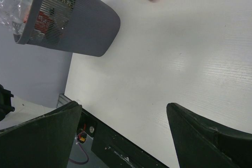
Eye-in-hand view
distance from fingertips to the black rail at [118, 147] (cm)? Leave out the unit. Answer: 43.9
